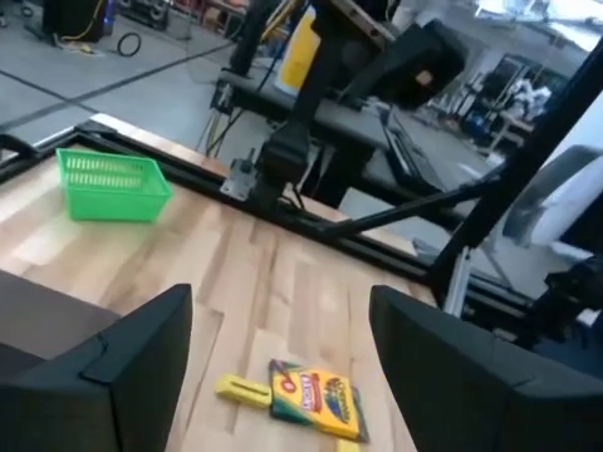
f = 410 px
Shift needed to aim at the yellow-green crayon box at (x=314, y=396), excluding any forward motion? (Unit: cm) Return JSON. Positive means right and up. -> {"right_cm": 6.5, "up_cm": -26.6}
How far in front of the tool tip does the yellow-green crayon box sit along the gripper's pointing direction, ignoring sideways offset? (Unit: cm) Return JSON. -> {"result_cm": 25.8}
